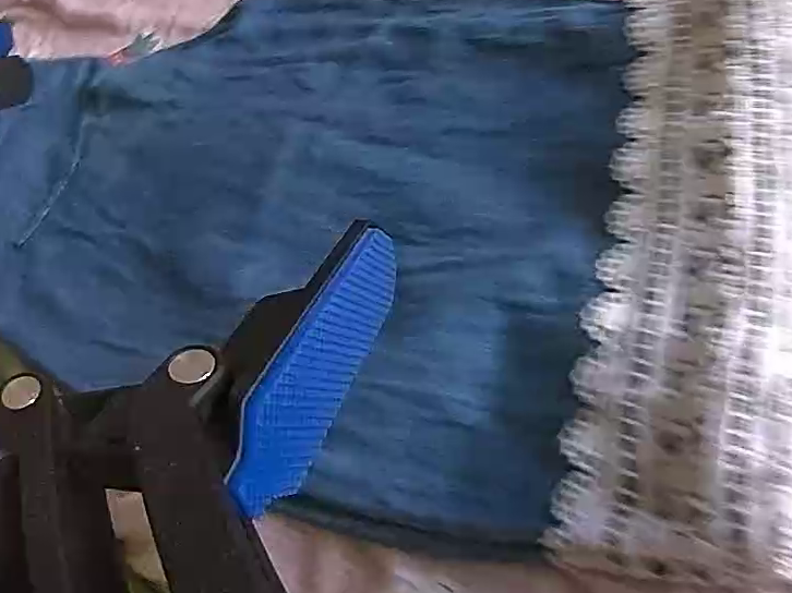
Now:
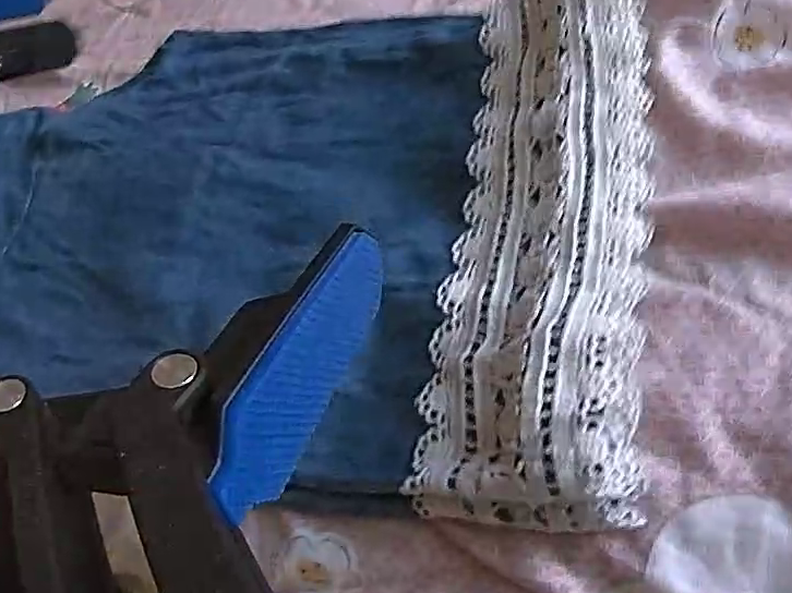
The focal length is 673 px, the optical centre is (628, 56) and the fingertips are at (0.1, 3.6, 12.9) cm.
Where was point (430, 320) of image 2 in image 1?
[573, 347]
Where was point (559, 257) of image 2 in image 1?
[733, 286]
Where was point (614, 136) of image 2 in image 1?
[791, 153]
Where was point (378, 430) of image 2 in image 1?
[505, 468]
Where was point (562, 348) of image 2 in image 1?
[749, 392]
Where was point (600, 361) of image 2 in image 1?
[791, 406]
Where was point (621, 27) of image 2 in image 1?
out of view
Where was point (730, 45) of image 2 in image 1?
out of view
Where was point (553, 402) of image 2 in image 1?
[742, 454]
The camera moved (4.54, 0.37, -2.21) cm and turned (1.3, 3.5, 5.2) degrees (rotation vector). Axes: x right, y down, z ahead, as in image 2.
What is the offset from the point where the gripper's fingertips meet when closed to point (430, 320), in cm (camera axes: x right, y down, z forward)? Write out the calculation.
Same point in image 1: (573, 347)
Lens distortion: too large to triangulate
Depth ≈ 19.9 cm
Right of the camera ≈ -6.4 cm
Down from the camera ≈ 8.6 cm
From the fingertips = (right, down, depth) − fingertips = (-6.4, 8.6, 19.9) − (0.1, 3.6, 12.9) = (-6.5, 5.0, 7.0) cm
Between the fingers? no
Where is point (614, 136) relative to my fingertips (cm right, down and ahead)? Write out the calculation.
Same point in image 1: (791, 153)
Lens distortion: small
Corrected for the turn = (791, 153) rotated by (-1.3, -3.5, -5.2) degrees = (757, 154)
Shift in x = 757 − 614 = 143 px
Pixels from centre = 757 − 628 = 129 px
Depth = (focal length × move right − pixels from centre × move ahead) / shift = (673 × 4.54 − 129 × (-2.21)) / 143 = (3055.42 − (-285.09)) / 143 = 3340.51 / 143 = 23.4 cm
Right of the camera = (x − centre x) × depth / focal length = (614 − 628) × 23.4 / 673 = -0.5 cm
Down from the camera = (y − centre y) × depth / focal length = (136 − 56) × 23.4 / 673 = 2.8 cm
From the fingertips = (right, down, depth) − fingertips = (-0.5, 2.8, 23.4) − (0.1, 3.6, 12.9) = (-0.6, -0.8, 10.5) cm
Between the fingers? no
